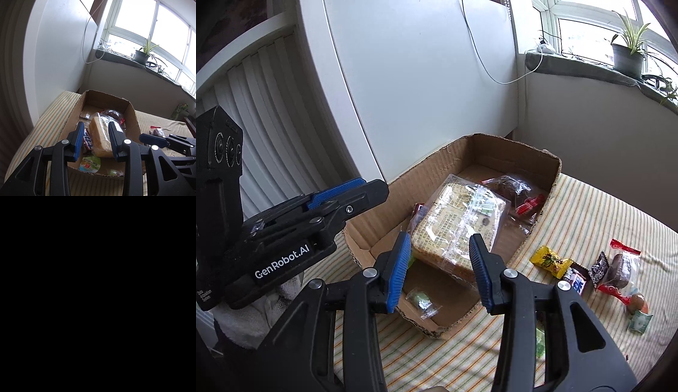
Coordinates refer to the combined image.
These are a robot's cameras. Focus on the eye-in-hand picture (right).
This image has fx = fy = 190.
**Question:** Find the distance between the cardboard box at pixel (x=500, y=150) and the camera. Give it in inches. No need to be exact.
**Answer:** ~11 in

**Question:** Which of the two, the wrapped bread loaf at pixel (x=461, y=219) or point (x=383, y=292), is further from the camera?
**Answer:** the wrapped bread loaf at pixel (x=461, y=219)

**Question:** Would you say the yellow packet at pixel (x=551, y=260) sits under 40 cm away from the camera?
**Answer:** yes

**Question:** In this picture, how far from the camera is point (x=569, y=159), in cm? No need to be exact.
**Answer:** ~60 cm

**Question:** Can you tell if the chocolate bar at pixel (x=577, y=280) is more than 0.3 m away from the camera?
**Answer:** no

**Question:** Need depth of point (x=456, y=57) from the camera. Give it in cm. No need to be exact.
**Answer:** ~35 cm

